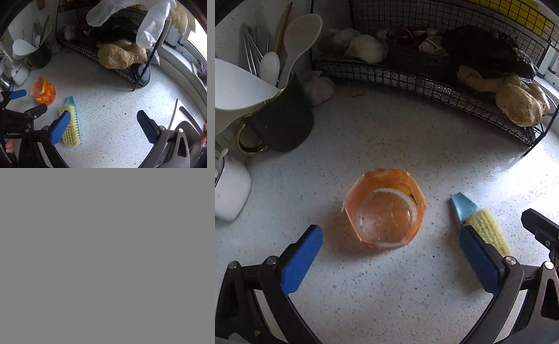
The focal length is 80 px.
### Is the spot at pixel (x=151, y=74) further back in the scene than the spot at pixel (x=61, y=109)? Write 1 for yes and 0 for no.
1

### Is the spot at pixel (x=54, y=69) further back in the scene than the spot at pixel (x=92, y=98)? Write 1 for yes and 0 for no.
1

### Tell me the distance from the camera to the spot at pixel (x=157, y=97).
170 mm

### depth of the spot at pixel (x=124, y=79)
196 mm

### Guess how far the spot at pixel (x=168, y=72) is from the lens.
192 mm

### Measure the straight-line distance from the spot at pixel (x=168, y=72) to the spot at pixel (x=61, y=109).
327 mm

